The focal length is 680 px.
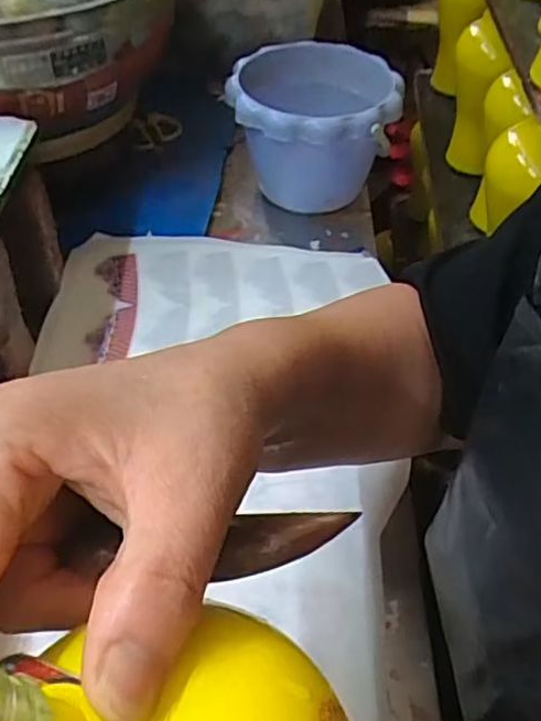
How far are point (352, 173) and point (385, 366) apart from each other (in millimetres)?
352

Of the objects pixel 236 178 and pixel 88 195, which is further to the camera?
pixel 236 178

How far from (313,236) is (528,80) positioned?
0.23 metres

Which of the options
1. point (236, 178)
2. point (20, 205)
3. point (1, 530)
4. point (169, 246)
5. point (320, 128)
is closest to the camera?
point (1, 530)

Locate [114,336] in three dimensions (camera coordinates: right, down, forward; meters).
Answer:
(-0.126, -0.020, 0.550)

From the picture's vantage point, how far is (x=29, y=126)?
50.5 cm

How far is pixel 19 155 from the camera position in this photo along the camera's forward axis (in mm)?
481

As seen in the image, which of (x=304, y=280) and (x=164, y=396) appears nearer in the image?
(x=164, y=396)

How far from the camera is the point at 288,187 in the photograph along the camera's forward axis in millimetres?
651

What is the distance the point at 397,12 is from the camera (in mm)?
2205

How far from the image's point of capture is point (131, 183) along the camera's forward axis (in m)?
0.66

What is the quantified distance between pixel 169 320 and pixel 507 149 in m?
0.34

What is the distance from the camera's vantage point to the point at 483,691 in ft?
0.94

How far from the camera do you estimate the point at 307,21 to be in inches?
31.84

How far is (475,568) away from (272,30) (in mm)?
743

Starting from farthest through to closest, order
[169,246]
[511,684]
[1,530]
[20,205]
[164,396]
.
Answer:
[169,246] → [20,205] → [511,684] → [164,396] → [1,530]

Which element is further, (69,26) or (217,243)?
(217,243)

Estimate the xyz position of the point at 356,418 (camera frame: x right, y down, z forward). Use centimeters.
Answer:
(3.9, 2.7, 30.9)

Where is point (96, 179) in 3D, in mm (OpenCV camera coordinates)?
(-161, -168, 634)

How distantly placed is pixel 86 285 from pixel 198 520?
0.45m

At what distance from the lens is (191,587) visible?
155 millimetres

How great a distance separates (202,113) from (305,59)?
0.18 metres

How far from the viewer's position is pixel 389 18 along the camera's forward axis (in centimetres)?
213.0
